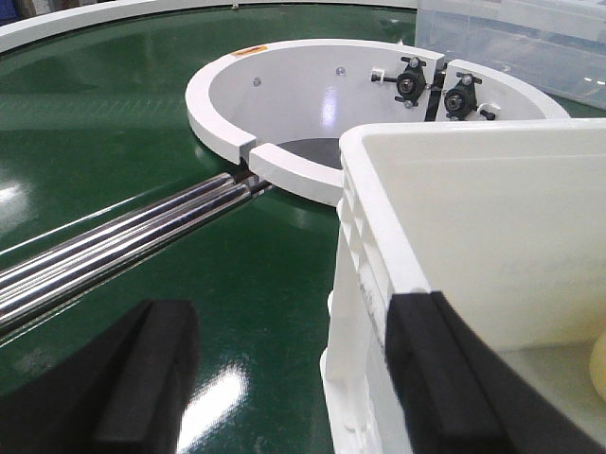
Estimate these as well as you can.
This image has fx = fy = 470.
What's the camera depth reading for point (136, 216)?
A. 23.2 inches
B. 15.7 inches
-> A.
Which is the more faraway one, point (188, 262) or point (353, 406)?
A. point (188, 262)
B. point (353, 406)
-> A.
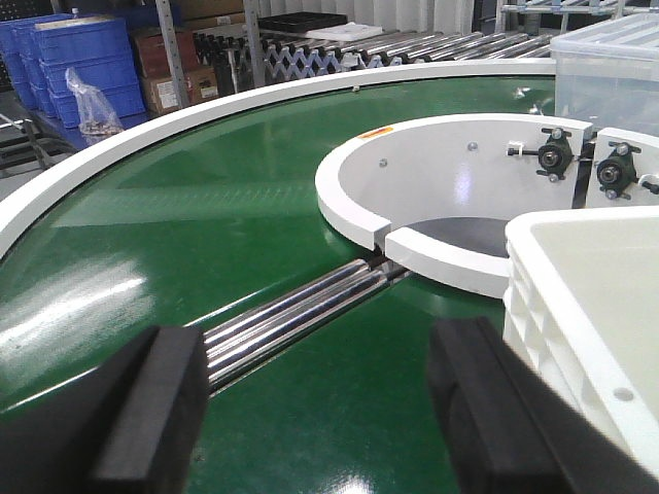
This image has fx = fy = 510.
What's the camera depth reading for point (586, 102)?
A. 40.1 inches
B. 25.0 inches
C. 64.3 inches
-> A.
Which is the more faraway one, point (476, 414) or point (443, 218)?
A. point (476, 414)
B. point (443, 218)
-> B.
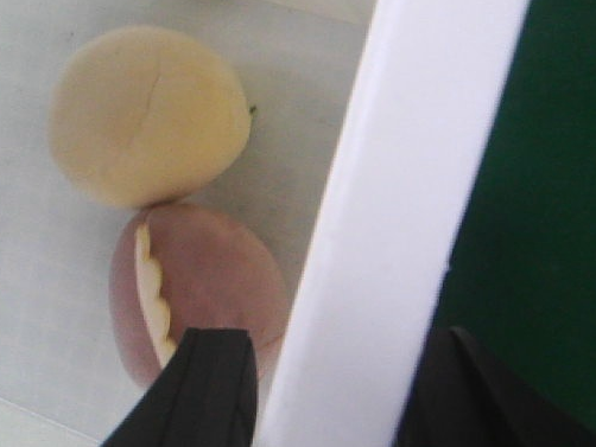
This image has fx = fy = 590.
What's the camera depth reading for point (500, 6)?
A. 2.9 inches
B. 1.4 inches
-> A.
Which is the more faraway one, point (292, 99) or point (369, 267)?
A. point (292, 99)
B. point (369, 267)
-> A.
